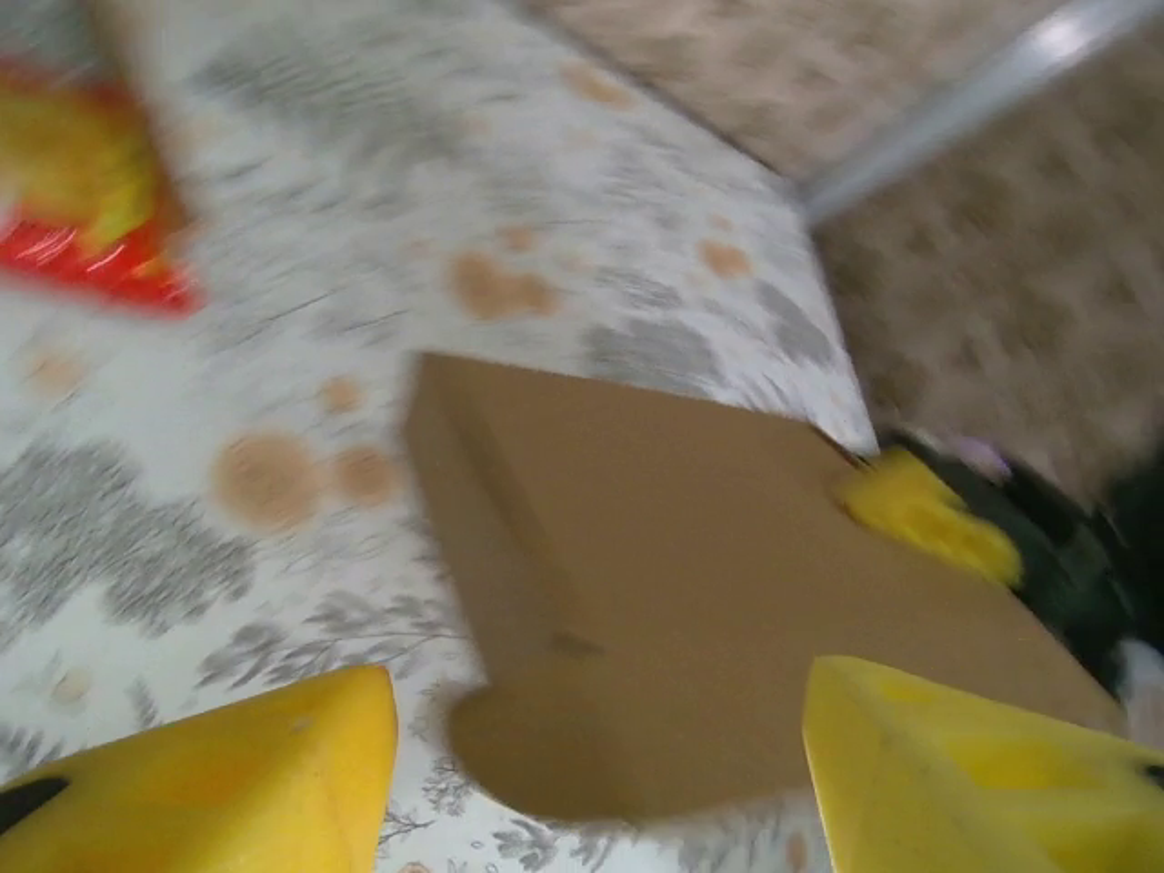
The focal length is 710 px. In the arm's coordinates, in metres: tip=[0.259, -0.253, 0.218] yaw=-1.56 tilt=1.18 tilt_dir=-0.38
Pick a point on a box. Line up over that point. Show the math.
Box: pixel (657, 559)
Where the gripper would land: (169, 811)
Offset right in the picture ≈ 0.065 m
Offset up in the picture ≈ 0.053 m
Picture right, in the arm's axes = (cos(yaw), sin(yaw)) = (cos(-1.56), sin(-1.56)) = (0.011, -1.000)
Picture up, in the arm's axes = (-sin(yaw), cos(yaw)) = (1.000, 0.011)
Move = offset right · picture right + offset up · picture up = 0.065 · (0.011, -1.000) + 0.053 · (1.000, 0.011) = (0.054, -0.064) m
New position = tip + move = (0.259, -0.253) + (0.054, -0.064) = (0.313, -0.317) m
Length of the move = √(0.054² + (-0.064)²) = 0.084 m
Lined up to begin with (within 0.02 m)? 0.084 ≥ 0.02, so no
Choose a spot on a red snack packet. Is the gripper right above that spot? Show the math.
Red snack packet: pixel (82, 182)
Where the gripper would land: (169, 811)
Offset right in the picture ≈ -0.093 m
Offset up in the picture ≈ 0.190 m
Picture right, in the arm's axes = (cos(yaw), sin(yaw)) = (cos(-1.56), sin(-1.56)) = (0.011, -1.000)
Picture up, in the arm's axes = (-sin(yaw), cos(yaw)) = (1.000, 0.011)
Move = offset right · picture right + offset up · picture up = -0.093 · (0.011, -1.000) + 0.190 · (1.000, 0.011) = (0.189, 0.095) m
New position = tip + move = (0.259, -0.253) + (0.189, 0.095) = (0.448, -0.158) m
Length of the move = √(0.189² + 0.095²) = 0.212 m
Lined up (within 0.02 m)? 0.212 ≥ 0.02, so no
